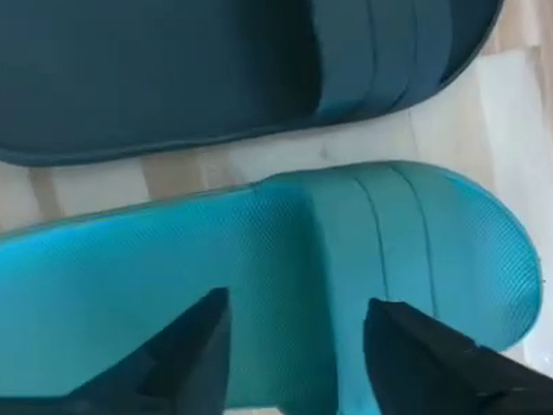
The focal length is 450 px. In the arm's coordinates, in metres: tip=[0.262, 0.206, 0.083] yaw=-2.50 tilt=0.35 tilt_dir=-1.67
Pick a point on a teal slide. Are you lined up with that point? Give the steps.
Teal slide: at (183, 273)
Spot straight below the gripper: (238, 254)
Offset right in the picture ≈ -0.021 m
Offset up in the picture ≈ -0.008 m
Picture right, in the arm's axes = (cos(yaw), sin(yaw)) = (cos(-2.50), sin(-2.50)) = (-0.801, -0.598)
Picture up, in the arm's axes = (-sin(yaw), cos(yaw)) = (0.598, -0.801)
Move = offset right × picture right + offset up × picture up = -0.021 × (-0.801, -0.598) + (-0.008) × (0.598, -0.801) = (0.012, 0.019) m
Target = tip + move = (0.262, 0.206) + (0.012, 0.019) = (0.274, 0.225) m
Distance to move = √(0.012² + 0.019²) = 0.022 m
Lined up (within 0.02 m)? 0.022 ≥ 0.02, so no
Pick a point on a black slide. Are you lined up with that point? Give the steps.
Black slide: at (170, 57)
Spot straight below the gripper: (238, 254)
Offset right in the picture ≈ -0.025 m
Offset up in the picture ≈ 0.075 m
Picture right, in the arm's axes = (cos(yaw), sin(yaw)) = (cos(-2.50), sin(-2.50)) = (-0.801, -0.598)
Picture up, in the arm's axes = (-sin(yaw), cos(yaw)) = (0.598, -0.801)
Move = offset right × picture right + offset up × picture up = -0.025 × (-0.801, -0.598) + 0.075 × (0.598, -0.801) = (0.065, -0.045) m
Target = tip + move = (0.262, 0.206) + (0.065, -0.045) = (0.327, 0.161) m
Distance to move = √(0.065² + (-0.045)²) = 0.079 m
Lined up (within 0.02 m)? 0.079 ≥ 0.02, so no
